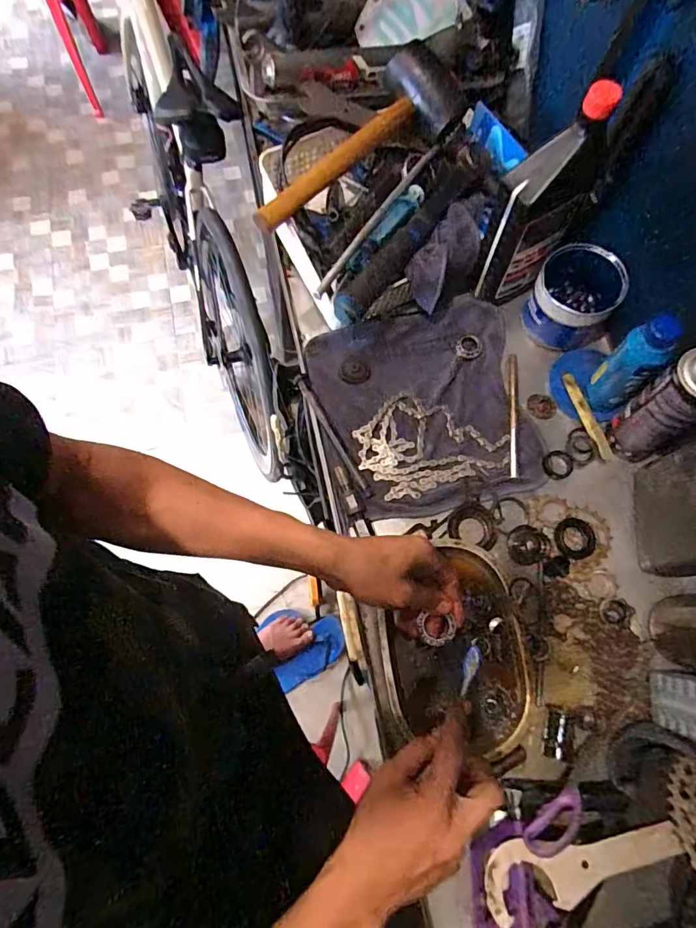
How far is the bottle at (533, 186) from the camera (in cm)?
56.7
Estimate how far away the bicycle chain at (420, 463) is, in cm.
60.7
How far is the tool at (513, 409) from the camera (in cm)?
62.4
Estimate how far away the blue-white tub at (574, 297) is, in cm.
62.4
